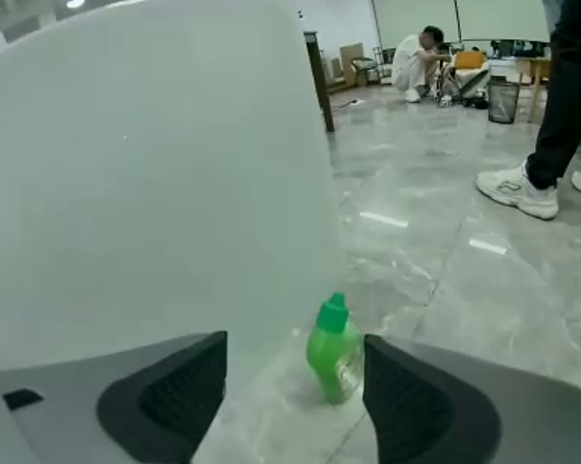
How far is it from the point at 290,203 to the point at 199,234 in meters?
0.150

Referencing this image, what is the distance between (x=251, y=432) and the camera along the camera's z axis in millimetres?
323

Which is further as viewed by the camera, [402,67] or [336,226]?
[402,67]

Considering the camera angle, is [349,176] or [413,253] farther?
[349,176]

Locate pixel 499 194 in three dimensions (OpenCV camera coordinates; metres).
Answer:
(0.688, -0.118, 0.592)

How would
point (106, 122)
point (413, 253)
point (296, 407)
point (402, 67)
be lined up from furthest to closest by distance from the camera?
1. point (402, 67)
2. point (413, 253)
3. point (296, 407)
4. point (106, 122)

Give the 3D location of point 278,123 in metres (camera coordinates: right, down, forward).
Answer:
(-0.017, -0.148, 0.293)

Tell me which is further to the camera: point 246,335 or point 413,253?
point 413,253

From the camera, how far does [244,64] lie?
0.233 meters

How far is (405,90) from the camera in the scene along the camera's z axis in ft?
7.117

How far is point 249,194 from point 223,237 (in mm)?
65

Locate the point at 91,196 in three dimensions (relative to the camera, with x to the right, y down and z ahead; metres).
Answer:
(-0.180, -0.031, 0.168)

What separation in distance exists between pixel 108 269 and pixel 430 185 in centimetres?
95.8

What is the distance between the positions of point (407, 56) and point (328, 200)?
263.8 centimetres

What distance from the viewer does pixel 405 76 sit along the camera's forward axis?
6.687 ft

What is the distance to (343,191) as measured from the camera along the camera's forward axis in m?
0.911

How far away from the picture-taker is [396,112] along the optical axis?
1.854 meters

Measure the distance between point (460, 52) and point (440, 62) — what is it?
2.560 m

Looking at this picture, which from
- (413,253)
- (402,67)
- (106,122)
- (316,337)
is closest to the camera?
(106,122)

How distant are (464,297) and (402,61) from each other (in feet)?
8.760

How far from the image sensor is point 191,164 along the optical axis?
0.752 ft

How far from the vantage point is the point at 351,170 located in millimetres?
1060

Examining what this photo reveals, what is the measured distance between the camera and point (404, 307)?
45.0 centimetres
